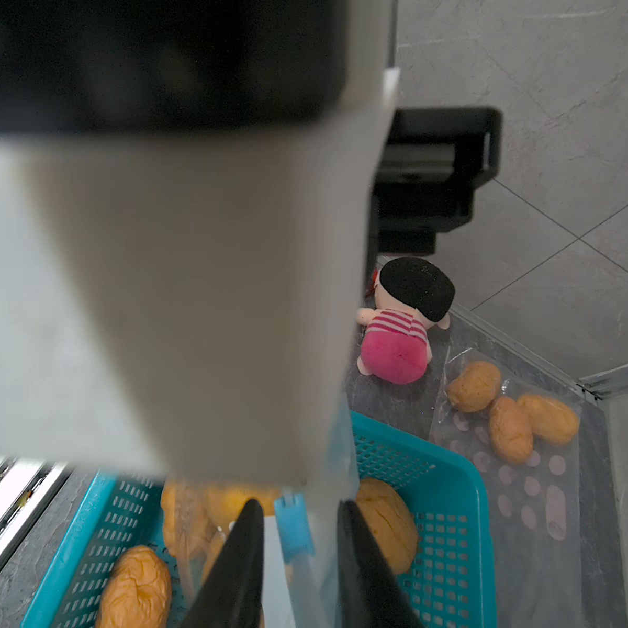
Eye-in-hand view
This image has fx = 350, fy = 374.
fingertips to the plush doll near <416, 291>: 44 cm.
Image vertical correction to aim the fingers at the teal basket near <447, 585>: Down.
forward distance from the gripper tips along the tool axis to the teal basket near <447, 585>: 14 cm.
the teal basket near <447, 585> left/right of gripper: Right.
